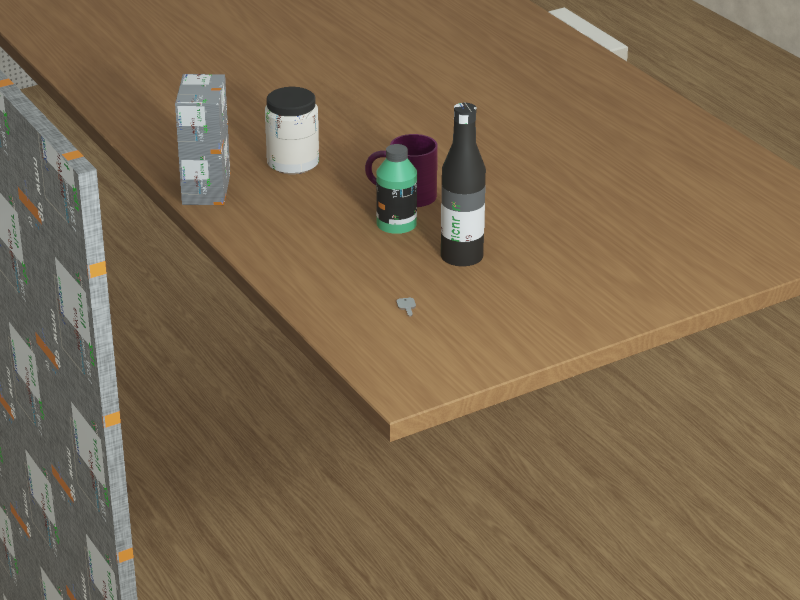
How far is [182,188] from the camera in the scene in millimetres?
2812

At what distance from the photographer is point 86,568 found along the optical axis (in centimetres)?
236.4

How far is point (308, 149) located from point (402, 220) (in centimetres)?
22.6

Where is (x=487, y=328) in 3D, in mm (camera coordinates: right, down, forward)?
(116, 38, 2554)

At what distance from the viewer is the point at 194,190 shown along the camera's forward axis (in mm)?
2814

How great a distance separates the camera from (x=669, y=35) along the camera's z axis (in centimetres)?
535.8

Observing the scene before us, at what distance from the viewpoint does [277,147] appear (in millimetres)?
2880

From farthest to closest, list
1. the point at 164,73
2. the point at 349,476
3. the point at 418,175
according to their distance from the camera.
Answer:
the point at 349,476
the point at 164,73
the point at 418,175

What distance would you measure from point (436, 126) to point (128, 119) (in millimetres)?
487

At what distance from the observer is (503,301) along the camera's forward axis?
260.9cm

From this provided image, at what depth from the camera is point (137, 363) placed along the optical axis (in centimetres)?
401.0

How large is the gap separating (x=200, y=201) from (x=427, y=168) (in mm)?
336

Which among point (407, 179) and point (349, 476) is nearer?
point (407, 179)

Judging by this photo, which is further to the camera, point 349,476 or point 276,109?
point 349,476

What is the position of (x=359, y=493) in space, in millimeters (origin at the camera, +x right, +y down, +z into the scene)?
(-76, 365, 3647)

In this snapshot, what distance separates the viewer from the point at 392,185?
271.8cm

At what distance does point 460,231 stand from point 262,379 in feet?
4.53
